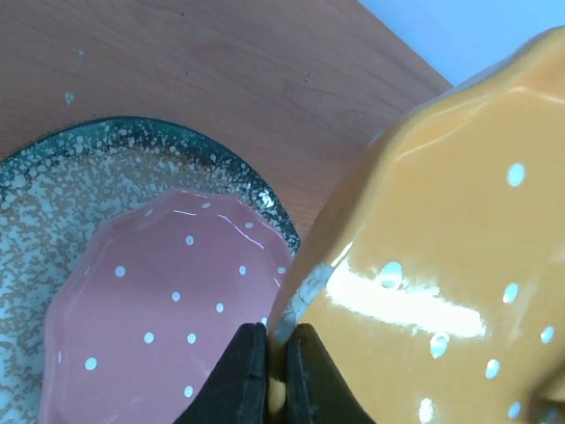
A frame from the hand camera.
**Question:** Between point column 171, row 127 and point column 466, row 236, what's closest to the camera? Answer in a sentence.
**Answer:** In the depth comparison of point column 171, row 127 and point column 466, row 236, the closer one is point column 466, row 236.

**Question:** Distance of point column 454, row 242 from the lens in inches? Tell me briefly.
**Answer:** The camera depth at point column 454, row 242 is 5.5 inches.

**Question:** So how far away from us is point column 333, row 18 in this picture in inches? Answer in a sentence.
**Answer:** Point column 333, row 18 has a depth from the camera of 19.8 inches.

**Question:** Is point column 376, row 276 further back in the scene than point column 268, row 341? (Y/N)
**Answer:** Y

